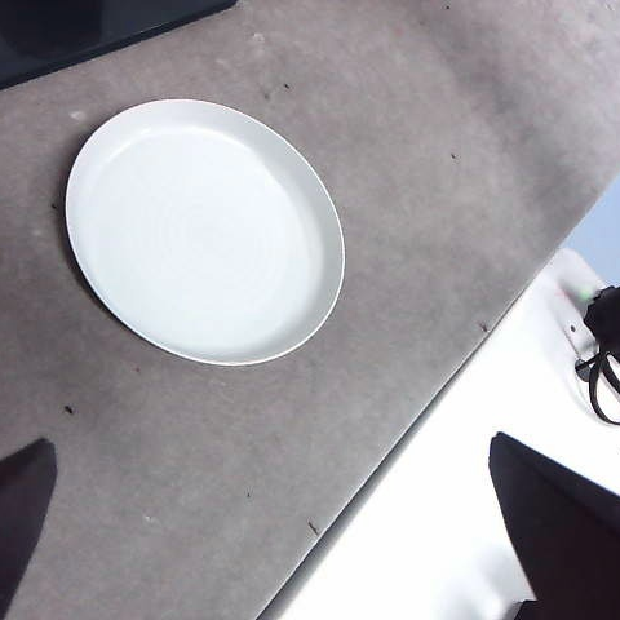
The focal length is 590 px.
What lateral offset do the fingertips have to make up to be aligned with the plate at column 203, row 231?
[1] right 5 centimetres
[2] left 5 centimetres

2

After going 50 centimetres forward, am I still short of the plate at column 203, row 231?
[1] Yes
[2] No

2

